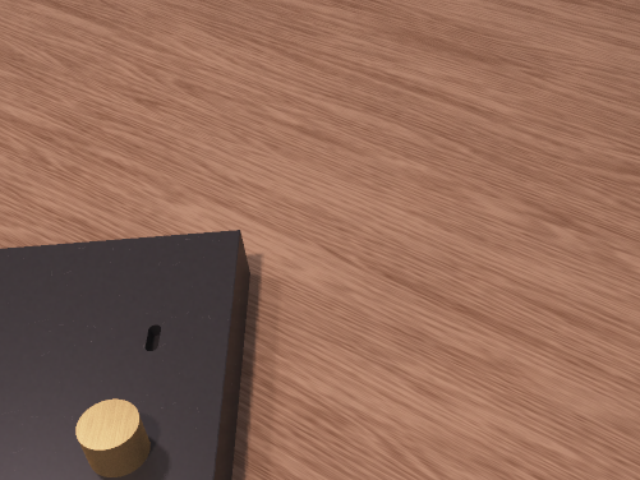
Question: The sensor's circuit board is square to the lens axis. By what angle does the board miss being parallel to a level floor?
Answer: approx. 49 degrees

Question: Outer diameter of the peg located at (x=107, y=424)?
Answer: approx. 2.7 centimetres

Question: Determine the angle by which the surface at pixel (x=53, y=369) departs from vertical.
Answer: approx. 90 degrees

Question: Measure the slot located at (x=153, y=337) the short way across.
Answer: approx. 0.6 centimetres

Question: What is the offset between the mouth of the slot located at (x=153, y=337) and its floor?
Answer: approx. 0.7 centimetres

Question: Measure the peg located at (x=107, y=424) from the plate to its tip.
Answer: approx. 1.9 centimetres

